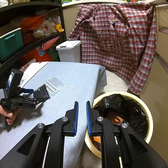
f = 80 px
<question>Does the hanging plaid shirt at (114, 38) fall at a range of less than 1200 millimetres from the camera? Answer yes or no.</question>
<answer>yes</answer>
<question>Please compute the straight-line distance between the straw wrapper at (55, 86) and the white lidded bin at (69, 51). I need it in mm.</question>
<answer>468 millimetres</answer>
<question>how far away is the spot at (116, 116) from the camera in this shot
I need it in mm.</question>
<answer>357 millimetres</answer>
